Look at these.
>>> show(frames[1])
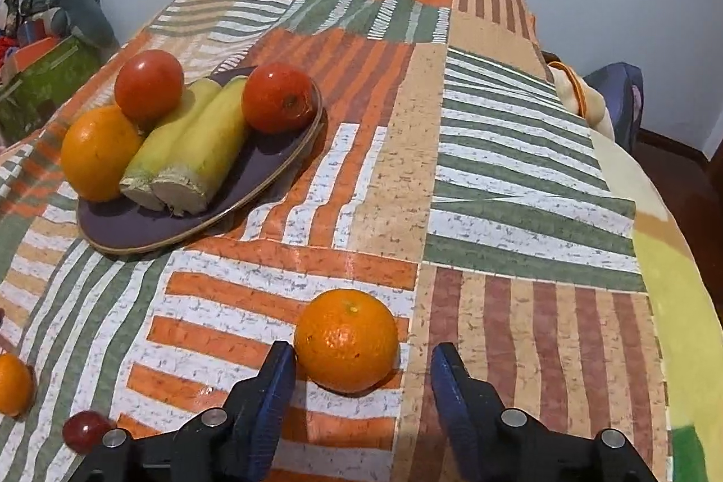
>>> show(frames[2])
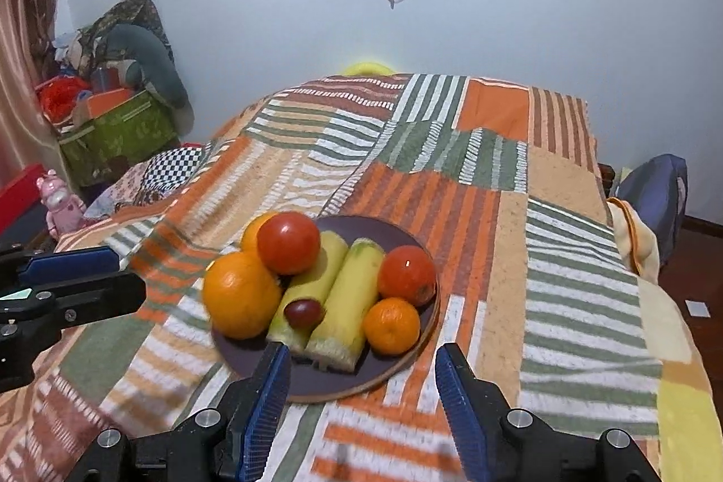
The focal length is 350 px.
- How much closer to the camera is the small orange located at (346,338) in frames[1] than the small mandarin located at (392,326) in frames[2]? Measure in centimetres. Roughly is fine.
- 11 cm.
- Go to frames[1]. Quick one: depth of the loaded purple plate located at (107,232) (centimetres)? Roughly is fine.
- 18 cm.
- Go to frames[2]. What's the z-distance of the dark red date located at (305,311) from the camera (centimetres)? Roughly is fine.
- 23 cm.
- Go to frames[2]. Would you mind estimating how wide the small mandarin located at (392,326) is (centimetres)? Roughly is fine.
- 4 cm.
